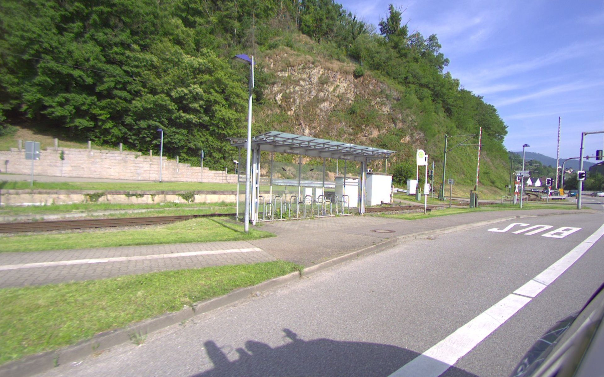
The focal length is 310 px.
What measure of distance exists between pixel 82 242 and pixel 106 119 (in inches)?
1418

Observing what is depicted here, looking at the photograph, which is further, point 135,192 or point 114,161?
point 114,161

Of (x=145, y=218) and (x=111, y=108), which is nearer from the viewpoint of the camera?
(x=145, y=218)

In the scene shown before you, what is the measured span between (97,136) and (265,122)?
23802 mm

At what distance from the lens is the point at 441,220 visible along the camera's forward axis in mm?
13016

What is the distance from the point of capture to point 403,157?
185 ft

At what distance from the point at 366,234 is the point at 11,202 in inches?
705

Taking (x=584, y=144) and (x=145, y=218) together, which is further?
(x=584, y=144)

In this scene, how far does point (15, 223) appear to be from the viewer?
13.1 meters

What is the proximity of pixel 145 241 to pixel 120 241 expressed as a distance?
0.53 metres

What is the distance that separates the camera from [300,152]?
11801 mm

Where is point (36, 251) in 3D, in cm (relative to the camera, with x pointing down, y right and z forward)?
(123, -499, 597)

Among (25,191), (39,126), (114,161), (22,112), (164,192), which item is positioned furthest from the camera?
(22,112)

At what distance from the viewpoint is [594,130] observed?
24480 millimetres

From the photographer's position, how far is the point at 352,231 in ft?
31.3

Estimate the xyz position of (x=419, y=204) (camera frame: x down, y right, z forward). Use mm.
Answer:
(1709, 11230, 28805)

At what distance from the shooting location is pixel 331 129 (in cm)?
5614

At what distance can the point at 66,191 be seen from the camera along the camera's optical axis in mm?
17175

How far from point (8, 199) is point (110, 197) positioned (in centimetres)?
447

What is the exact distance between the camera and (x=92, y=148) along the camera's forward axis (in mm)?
34926

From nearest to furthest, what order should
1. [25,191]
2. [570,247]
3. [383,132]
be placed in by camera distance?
[570,247], [25,191], [383,132]

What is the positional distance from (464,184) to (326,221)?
4822 cm

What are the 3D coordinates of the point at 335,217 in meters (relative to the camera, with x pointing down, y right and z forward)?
(1.34, 1.58, 13.28)
